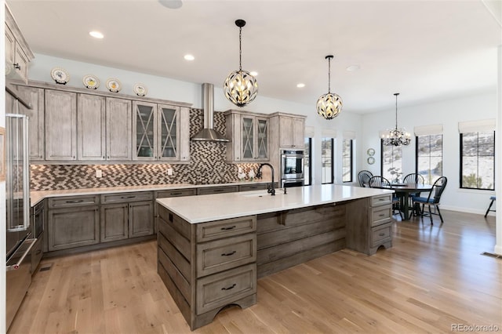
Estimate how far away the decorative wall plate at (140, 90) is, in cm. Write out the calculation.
Edge pixels: (133, 90), (147, 90)
Real size ≈ 24.3 cm
Size in pixels = 147 − 133 = 14 px
Focal length ≈ 250 px
Depth = focal length × real size ÷ size in pixels = 250 × 24.3 ÷ 14 = 433.9 cm
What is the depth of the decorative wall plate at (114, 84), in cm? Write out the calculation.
Edge pixels: (106, 85), (121, 85)
Real size ≈ 24.6 cm
Size in pixels = 121 − 106 = 15 px
Depth = focal length × real size ÷ size in pixels = 250 × 24.6 ÷ 15 = 410.0 cm
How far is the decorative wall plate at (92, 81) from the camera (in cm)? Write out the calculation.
Edge pixels: (82, 81), (100, 81)
Real size ≈ 26.7 cm
Size in pixels = 100 − 82 = 18 px
Depth = focal length × real size ÷ size in pixels = 250 × 26.7 ÷ 18 = 370.8 cm
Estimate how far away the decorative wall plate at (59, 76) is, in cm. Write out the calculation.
Edge pixels: (50, 76), (69, 76)
Real size ≈ 27.3 cm
Size in pixels = 69 − 50 = 19 px
Depth = focal length × real size ÷ size in pixels = 250 × 27.3 ÷ 19 = 359.2 cm
